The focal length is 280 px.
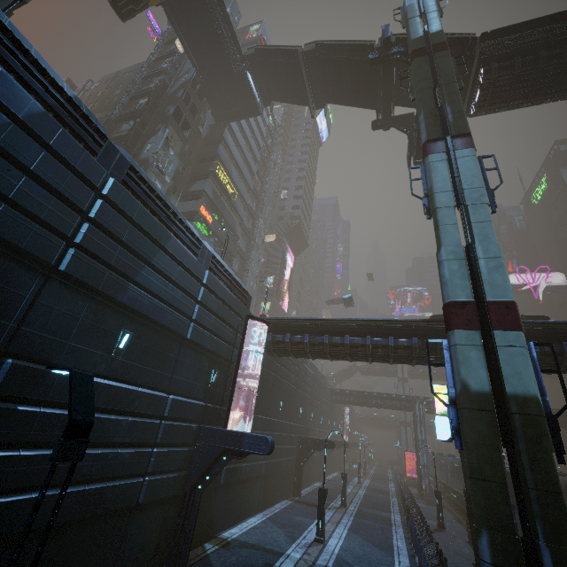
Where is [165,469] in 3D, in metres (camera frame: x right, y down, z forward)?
(-4.65, 7.34, 11.16)

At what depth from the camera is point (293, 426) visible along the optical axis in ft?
88.3

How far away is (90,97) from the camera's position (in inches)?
1501

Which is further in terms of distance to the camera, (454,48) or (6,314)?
(454,48)

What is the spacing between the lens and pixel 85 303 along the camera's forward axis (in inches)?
337

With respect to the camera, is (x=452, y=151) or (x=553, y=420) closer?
(x=553, y=420)

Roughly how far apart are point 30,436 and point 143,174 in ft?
30.6

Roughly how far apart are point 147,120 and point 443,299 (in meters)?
30.2

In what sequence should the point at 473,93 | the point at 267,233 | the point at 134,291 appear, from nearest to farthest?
the point at 134,291, the point at 473,93, the point at 267,233

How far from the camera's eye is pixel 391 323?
18.0 meters

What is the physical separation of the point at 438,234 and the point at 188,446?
14.4 m

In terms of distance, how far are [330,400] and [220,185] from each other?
35.8m

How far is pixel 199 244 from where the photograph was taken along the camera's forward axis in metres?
14.6

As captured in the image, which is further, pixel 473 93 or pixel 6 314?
pixel 473 93

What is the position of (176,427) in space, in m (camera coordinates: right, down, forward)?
(-4.46, 6.01, 11.84)

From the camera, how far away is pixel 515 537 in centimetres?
718

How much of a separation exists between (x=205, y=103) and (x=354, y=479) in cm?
5744

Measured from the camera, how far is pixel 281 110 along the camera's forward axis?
250 feet

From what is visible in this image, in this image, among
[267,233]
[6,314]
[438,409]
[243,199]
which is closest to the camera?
[6,314]

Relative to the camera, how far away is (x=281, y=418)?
80.0ft

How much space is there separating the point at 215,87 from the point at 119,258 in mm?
30927

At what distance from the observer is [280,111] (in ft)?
249

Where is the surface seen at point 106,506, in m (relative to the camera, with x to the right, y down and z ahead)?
(-5.48, 6.91, 8.80)
